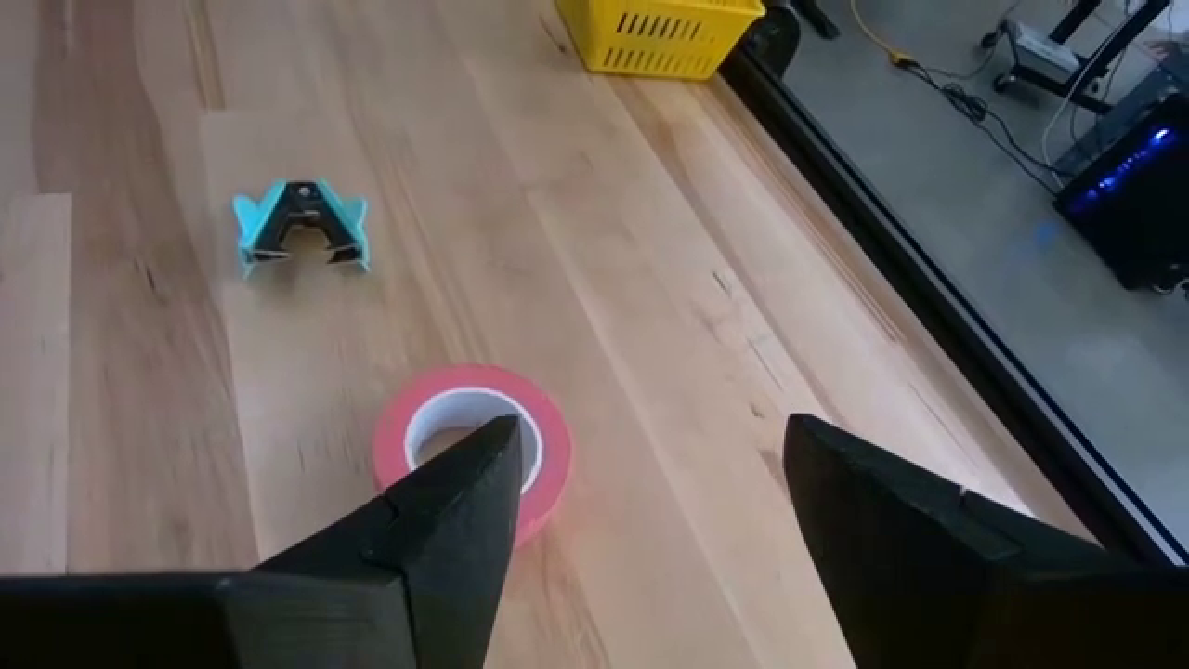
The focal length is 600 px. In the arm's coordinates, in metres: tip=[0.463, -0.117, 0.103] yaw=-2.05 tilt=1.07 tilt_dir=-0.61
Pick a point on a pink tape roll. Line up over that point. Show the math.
Pink tape roll: at (543, 413)
Spot straight below the gripper: (561, 608)
Gap right in the picture ≈ -0.014 m
Gap up in the picture ≈ 0.057 m
Picture right, in the arm's axes = (cos(yaw), sin(yaw)) = (cos(-2.05), sin(-2.05)) = (-0.461, -0.887)
Picture up, in the arm's axes = (-sin(yaw), cos(yaw)) = (0.887, -0.461)
Move = gap right × picture right + gap up × picture up = -0.014 × (-0.461, -0.887) + 0.057 × (0.887, -0.461) = (0.057, -0.014) m
New position = tip + move = (0.463, -0.117) + (0.057, -0.014) = (0.520, -0.131) m
Length of the move = √(0.057² + (-0.014)²) = 0.059 m
Lined up to begin with (within 0.02 m)? 0.059 ≥ 0.02, so no
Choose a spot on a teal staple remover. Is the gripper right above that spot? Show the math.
Teal staple remover: at (300, 216)
Spot straight below the gripper: (561, 608)
Gap right in the picture ≈ -0.116 m
Gap up in the picture ≈ 0.130 m
Picture right, in the arm's axes = (cos(yaw), sin(yaw)) = (cos(-2.05), sin(-2.05)) = (-0.461, -0.887)
Picture up, in the arm's axes = (-sin(yaw), cos(yaw)) = (0.887, -0.461)
Move = gap right × picture right + gap up × picture up = -0.116 × (-0.461, -0.887) + 0.130 × (0.887, -0.461) = (0.169, 0.043) m
New position = tip + move = (0.463, -0.117) + (0.169, 0.043) = (0.632, -0.074) m
Length of the move = √(0.169² + 0.043²) = 0.174 m
Lined up (within 0.02 m)? 0.174 ≥ 0.02, so no
